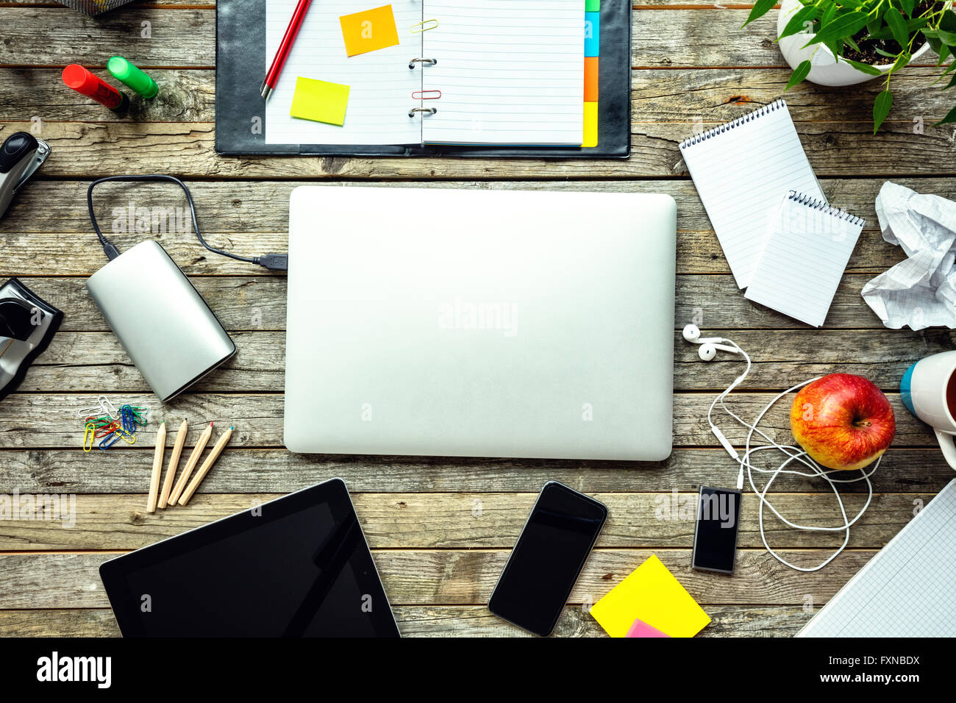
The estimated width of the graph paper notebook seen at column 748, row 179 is 122 mm.
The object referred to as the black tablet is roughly 223 mm long.
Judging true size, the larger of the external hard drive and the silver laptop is the silver laptop.
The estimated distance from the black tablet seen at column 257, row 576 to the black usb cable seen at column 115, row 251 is 310 mm.
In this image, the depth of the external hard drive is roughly 647 mm.
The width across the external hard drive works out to 77 mm.
